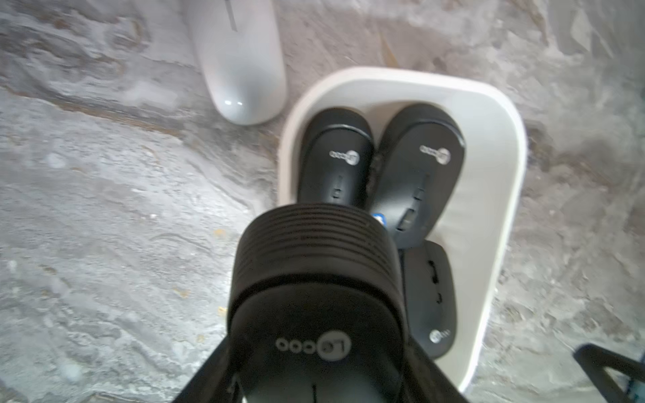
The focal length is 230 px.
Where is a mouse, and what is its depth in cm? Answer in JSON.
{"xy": [233, 28], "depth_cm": 14.0}
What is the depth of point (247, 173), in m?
0.184
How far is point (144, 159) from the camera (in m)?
0.170
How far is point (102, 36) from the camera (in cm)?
15.0
